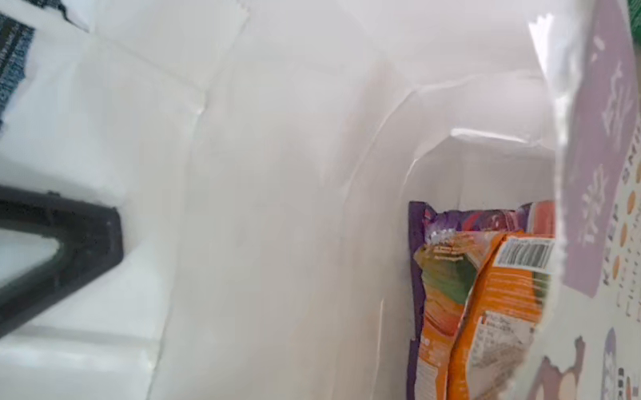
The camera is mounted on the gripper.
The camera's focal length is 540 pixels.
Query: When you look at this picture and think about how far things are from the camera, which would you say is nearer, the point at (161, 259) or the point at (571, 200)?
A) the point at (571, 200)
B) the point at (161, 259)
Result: A
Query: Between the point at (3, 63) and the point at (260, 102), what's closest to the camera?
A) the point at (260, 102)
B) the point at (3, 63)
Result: A
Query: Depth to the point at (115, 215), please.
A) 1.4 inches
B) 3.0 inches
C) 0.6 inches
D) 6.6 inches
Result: D
